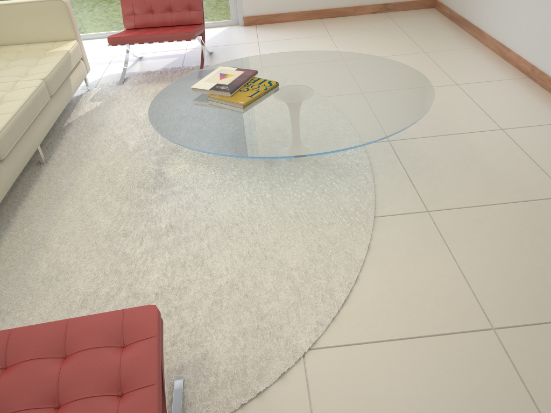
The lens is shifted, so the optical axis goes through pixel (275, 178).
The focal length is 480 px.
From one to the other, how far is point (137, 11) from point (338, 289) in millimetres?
3199

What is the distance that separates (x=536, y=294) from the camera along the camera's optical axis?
185 cm

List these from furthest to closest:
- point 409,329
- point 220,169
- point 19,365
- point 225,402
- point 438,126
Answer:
point 438,126, point 220,169, point 409,329, point 225,402, point 19,365

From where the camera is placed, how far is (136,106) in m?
3.56

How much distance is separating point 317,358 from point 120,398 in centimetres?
71

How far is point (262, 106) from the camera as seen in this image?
249 cm

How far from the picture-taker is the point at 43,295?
2.03 metres

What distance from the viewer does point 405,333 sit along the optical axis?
1.74 m

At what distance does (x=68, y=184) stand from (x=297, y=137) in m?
1.42

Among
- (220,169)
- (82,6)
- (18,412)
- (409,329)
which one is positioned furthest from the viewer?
(82,6)

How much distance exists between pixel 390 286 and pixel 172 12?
3.16 m

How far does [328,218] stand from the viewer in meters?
2.30

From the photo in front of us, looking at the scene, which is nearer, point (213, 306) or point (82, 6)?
point (213, 306)

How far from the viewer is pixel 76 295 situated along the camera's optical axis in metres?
2.02

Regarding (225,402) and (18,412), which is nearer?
(18,412)

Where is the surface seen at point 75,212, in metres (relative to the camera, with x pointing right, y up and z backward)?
(-1.05, -0.18, -2.50)

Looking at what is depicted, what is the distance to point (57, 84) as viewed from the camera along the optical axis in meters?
3.13

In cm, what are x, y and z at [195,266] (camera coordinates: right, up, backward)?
(-35, -39, -210)

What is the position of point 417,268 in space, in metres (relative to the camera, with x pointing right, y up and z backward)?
(0.60, -0.38, -2.01)

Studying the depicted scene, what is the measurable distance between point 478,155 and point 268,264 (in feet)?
4.65

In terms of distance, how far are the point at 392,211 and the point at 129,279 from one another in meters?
1.27

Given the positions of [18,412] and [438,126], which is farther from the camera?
[438,126]

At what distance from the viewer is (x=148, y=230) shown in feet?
7.63
